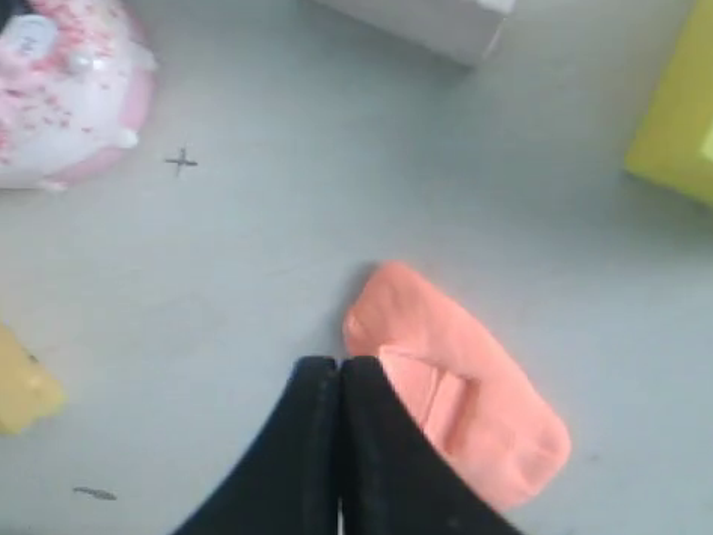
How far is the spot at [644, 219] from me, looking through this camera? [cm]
21.8 cm

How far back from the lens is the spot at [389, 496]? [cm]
7.9 cm

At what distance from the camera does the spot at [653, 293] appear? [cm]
22.0 cm

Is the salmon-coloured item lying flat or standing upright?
It is lying flat on the surface.

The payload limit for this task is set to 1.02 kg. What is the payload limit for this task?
The payload limit for this task is 1.02 kg.

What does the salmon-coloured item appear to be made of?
Soft fabric

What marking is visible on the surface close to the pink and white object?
A small dark cross

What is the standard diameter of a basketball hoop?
A standard basketball hoop has an inner diameter of 18 inches, or about 46 centimetres.

